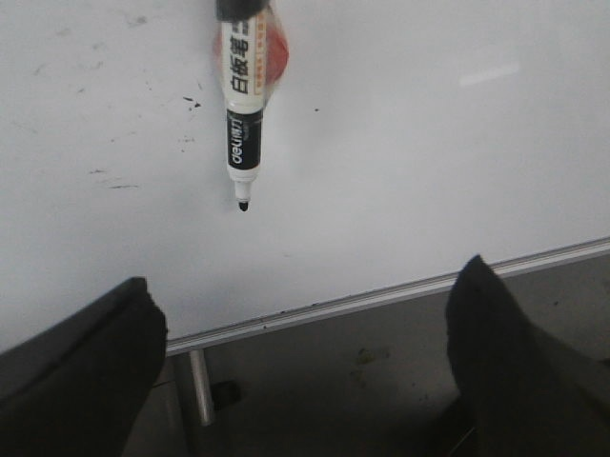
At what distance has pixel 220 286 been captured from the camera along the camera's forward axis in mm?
294

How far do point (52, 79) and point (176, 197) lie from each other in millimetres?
77

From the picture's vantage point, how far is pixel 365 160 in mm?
234

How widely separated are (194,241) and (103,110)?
90mm

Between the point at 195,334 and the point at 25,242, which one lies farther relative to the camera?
the point at 195,334

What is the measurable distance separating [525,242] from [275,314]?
16.6cm

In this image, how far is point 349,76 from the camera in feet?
0.667

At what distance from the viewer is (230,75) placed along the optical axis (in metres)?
0.173

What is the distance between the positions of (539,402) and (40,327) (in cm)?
31.5

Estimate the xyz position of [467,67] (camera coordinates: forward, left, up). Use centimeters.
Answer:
(20.4, -7.0, 6.1)

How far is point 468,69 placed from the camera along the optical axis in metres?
0.205

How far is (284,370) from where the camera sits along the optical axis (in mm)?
1004

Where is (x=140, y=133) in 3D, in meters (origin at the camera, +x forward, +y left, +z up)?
(0.213, 0.075, 0.033)

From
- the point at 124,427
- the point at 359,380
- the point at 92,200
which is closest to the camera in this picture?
the point at 124,427

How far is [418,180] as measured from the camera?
0.246 meters

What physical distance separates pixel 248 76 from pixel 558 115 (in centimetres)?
15.1

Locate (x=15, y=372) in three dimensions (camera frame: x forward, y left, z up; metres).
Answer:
(0.070, 0.043, -0.025)

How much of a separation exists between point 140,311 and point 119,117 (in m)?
0.131

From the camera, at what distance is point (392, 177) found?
24.3 centimetres

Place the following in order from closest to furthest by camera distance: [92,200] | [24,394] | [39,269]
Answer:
[24,394] < [92,200] < [39,269]

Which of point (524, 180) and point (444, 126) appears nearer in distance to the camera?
point (444, 126)

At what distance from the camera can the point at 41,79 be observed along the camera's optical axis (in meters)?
0.191

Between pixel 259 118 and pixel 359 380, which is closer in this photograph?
pixel 259 118
